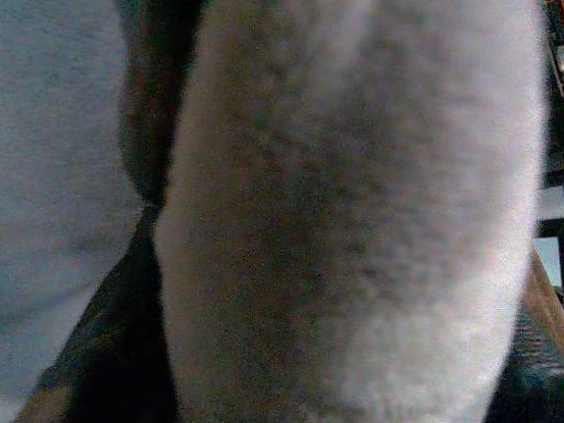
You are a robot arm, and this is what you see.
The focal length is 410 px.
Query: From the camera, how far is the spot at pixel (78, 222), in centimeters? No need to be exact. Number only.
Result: 9
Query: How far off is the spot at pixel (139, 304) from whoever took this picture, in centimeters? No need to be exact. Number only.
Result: 6
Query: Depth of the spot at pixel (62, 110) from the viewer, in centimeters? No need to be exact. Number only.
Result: 7
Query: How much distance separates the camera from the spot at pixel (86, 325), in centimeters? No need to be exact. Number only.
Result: 6
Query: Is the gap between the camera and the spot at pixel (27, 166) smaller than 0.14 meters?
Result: Yes
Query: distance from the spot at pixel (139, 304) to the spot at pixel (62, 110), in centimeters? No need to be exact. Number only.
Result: 4
